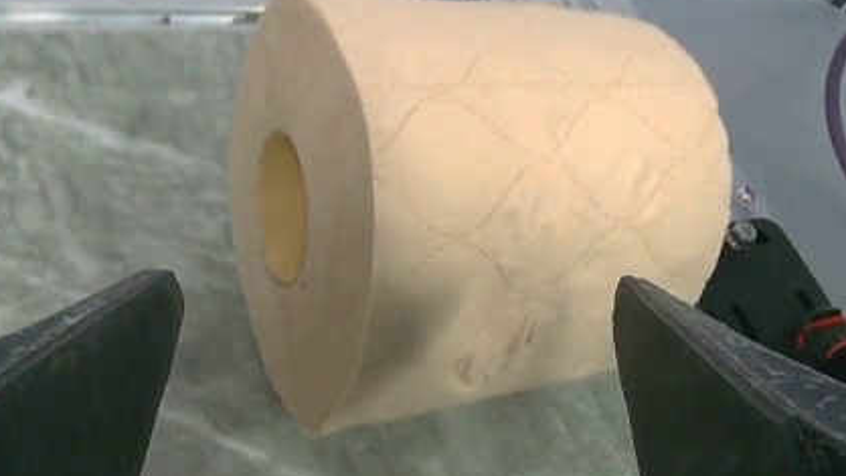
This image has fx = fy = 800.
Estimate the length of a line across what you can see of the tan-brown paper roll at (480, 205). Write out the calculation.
Physical size ≈ 10.2 cm
Edges: (480, 3), (480, 398)
Apparent size = 398 − 3 = 395 px
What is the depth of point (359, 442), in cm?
23.7
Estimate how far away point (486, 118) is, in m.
0.180
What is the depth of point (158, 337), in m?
0.141
